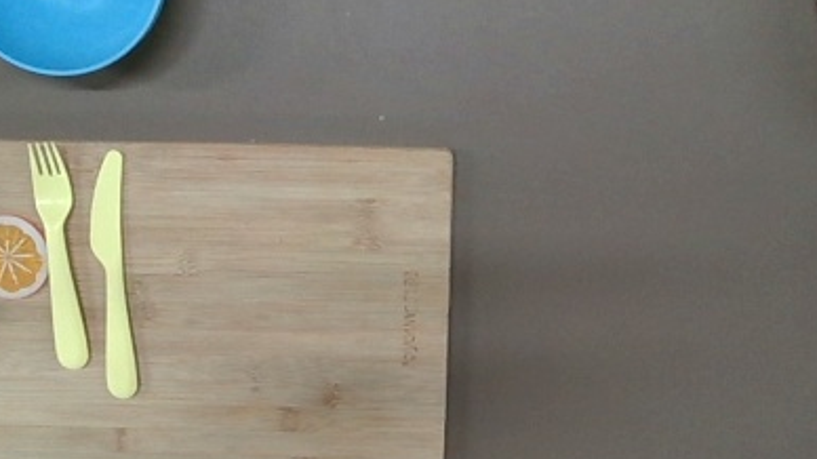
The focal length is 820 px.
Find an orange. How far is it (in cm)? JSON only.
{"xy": [7, 251], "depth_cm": 55.4}
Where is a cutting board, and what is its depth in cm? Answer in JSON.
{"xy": [289, 266], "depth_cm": 56.0}
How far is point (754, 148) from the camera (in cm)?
55.7
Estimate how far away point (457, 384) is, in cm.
58.5
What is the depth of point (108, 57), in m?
0.51
